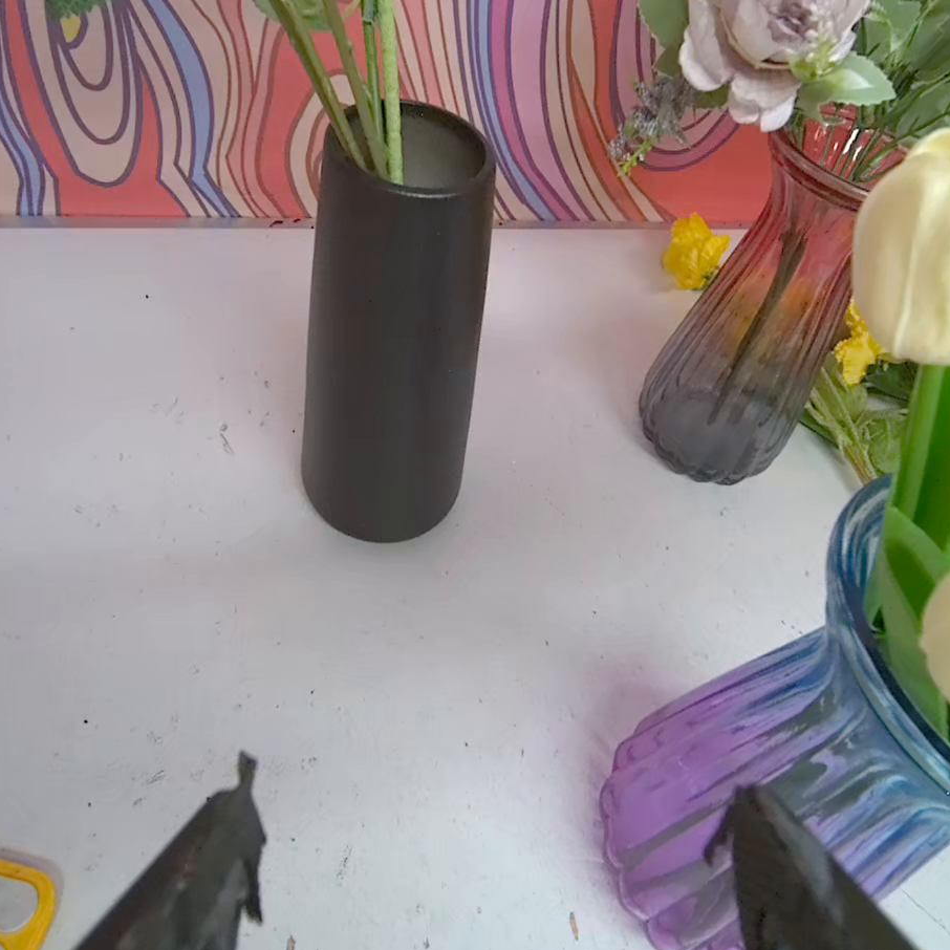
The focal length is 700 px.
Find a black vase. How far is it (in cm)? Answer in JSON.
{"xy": [402, 241], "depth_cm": 27.5}
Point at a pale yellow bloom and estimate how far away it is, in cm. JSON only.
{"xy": [695, 250], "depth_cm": 60.0}
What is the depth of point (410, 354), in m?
0.316
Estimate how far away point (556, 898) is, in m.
0.318
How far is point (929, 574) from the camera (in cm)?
14.6
